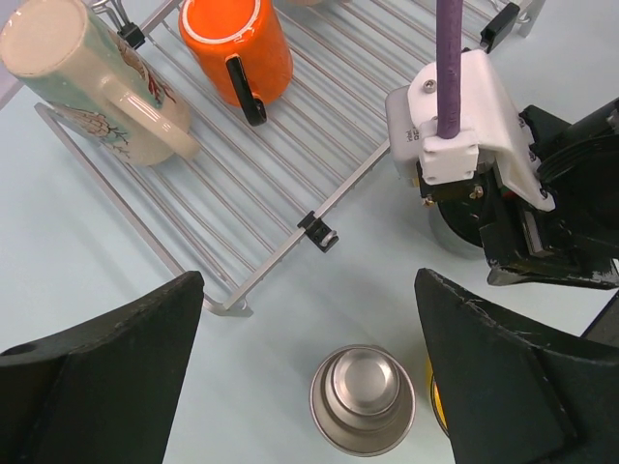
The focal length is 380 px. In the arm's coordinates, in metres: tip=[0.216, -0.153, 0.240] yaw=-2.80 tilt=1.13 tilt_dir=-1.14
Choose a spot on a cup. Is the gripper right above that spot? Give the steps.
Cup: pixel (59, 48)
Where the gripper would land: (356, 308)
Offset right in the picture ≈ -0.186 m
Offset up in the picture ≈ 0.174 m
Picture right, in the arm's axes = (cos(yaw), sin(yaw)) = (cos(-2.80), sin(-2.80)) = (-0.942, -0.335)
Picture up, in the arm's axes = (-sin(yaw), cos(yaw)) = (0.335, -0.942)
Move = offset right * picture right + offset up * picture up = -0.186 * (-0.942, -0.335) + 0.174 * (0.335, -0.942) = (0.234, -0.102) m
Goal = tip + move = (0.216, -0.153) + (0.234, -0.102) = (0.450, -0.255) m
Distance to move = sqrt(0.234^2 + (-0.102)^2) = 0.255 m
Lined up (within 0.02 m)? 0.255 >= 0.02, so no
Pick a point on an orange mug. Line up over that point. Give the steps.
Orange mug: pixel (235, 39)
Where the gripper would land: (356, 308)
Offset right in the picture ≈ -0.079 m
Offset up in the picture ≈ 0.211 m
Picture right, in the arm's axes = (cos(yaw), sin(yaw)) = (cos(-2.80), sin(-2.80)) = (-0.942, -0.335)
Picture up, in the arm's axes = (-sin(yaw), cos(yaw)) = (0.335, -0.942)
Move = offset right * picture right + offset up * picture up = -0.079 * (-0.942, -0.335) + 0.211 * (0.335, -0.942) = (0.145, -0.172) m
Goal = tip + move = (0.216, -0.153) + (0.145, -0.172) = (0.361, -0.325) m
Distance to move = sqrt(0.145^2 + (-0.172)^2) = 0.225 m
Lined up to begin with (within 0.02 m)? 0.225 >= 0.02, so no
